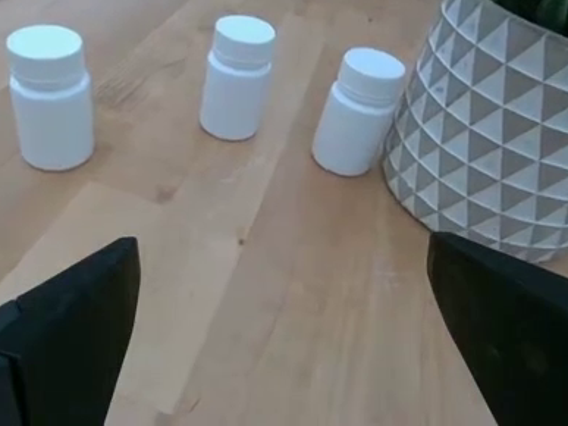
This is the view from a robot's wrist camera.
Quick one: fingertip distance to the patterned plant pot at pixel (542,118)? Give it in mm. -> 165
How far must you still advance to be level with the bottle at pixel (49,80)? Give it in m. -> 0.13
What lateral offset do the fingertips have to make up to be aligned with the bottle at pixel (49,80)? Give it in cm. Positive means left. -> 10
